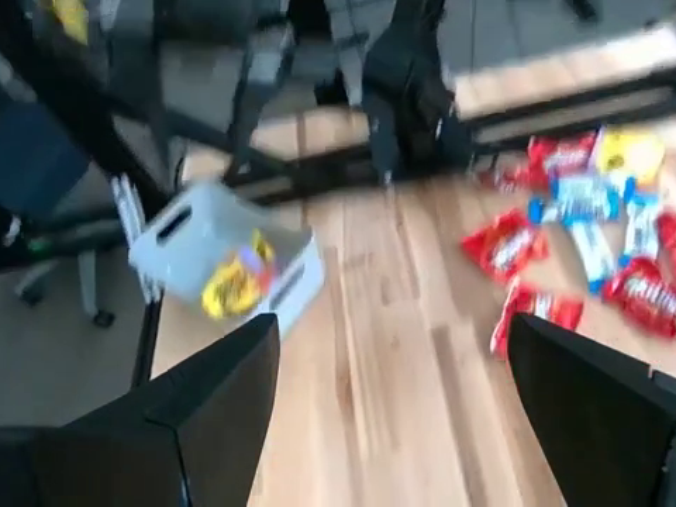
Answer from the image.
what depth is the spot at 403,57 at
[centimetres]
Depth: 48 cm.

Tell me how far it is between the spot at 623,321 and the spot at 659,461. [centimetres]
Around 44 cm.

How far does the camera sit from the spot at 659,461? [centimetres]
The depth is 6 cm.

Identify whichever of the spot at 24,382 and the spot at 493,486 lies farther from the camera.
The spot at 24,382 is the farther one.

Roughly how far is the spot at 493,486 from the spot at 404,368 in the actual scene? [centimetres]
~13 cm

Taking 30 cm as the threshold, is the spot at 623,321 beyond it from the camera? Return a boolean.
True

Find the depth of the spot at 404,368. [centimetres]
46 cm from the camera.

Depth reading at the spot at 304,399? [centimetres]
About 46 cm.

